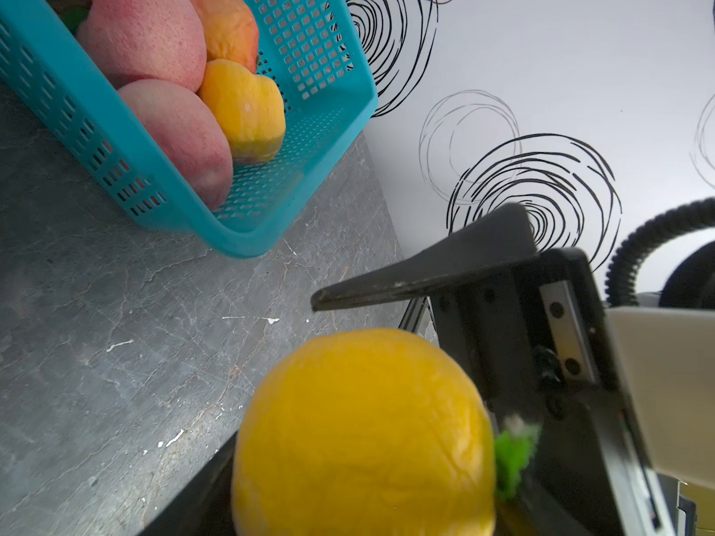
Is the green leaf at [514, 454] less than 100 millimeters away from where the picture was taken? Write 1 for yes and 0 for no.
1
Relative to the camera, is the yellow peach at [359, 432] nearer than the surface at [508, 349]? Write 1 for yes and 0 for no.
1
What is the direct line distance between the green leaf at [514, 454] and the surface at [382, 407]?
Approximately 36 millimeters.
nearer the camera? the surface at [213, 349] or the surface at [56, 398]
The surface at [56, 398] is closer.
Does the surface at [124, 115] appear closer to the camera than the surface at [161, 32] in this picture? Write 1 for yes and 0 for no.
1
